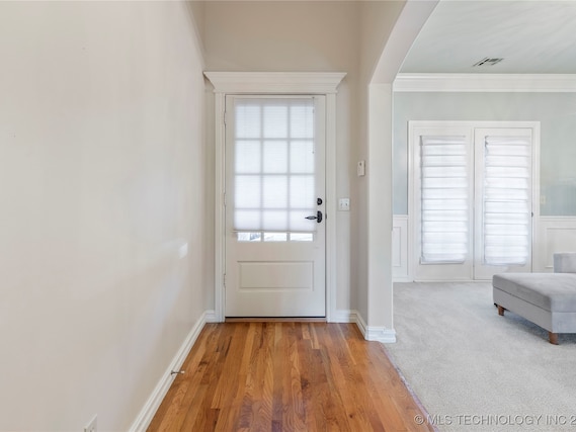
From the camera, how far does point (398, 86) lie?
4233 millimetres

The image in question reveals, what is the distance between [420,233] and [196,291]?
10.8ft

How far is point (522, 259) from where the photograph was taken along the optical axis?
4355 mm

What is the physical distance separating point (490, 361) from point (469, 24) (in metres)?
3.19

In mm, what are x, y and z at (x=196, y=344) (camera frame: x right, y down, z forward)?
(-731, 1027, 2270)

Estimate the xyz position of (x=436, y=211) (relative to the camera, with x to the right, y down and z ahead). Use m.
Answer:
(2.14, -0.06, 4.27)

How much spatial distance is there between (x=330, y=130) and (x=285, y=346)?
1.93 metres

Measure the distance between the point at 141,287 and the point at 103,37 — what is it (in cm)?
108

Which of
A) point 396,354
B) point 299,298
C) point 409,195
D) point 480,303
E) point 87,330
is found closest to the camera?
point 87,330

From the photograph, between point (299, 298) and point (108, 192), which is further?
point (299, 298)

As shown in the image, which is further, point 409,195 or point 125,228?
point 409,195

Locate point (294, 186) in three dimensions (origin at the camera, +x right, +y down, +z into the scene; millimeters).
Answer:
(53, -277, 2728)

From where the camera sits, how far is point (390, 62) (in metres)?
2.16

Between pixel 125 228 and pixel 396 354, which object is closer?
pixel 125 228

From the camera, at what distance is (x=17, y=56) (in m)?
0.70

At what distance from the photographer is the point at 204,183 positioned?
2686mm

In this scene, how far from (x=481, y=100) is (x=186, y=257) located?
462cm

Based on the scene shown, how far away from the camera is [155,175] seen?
1.56 m

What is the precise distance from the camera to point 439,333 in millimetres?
2584

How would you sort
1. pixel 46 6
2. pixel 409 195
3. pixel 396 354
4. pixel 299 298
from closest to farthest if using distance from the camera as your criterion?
1. pixel 46 6
2. pixel 396 354
3. pixel 299 298
4. pixel 409 195

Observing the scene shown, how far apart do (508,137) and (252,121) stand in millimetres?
3897

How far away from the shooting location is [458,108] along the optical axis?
4.29 m

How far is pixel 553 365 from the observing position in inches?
82.3
